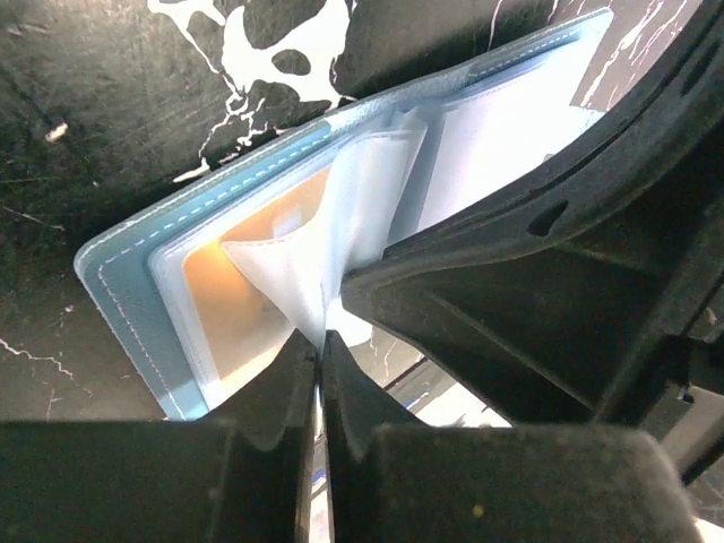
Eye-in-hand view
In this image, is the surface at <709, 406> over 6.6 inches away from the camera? no
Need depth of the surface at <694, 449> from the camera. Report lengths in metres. 0.090 metres
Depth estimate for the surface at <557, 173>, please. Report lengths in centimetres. 10.9 centimetres
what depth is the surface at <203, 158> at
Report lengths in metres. 0.091 metres
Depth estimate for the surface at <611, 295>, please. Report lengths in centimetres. 9.8 centimetres
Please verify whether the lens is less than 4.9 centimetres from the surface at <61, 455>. yes
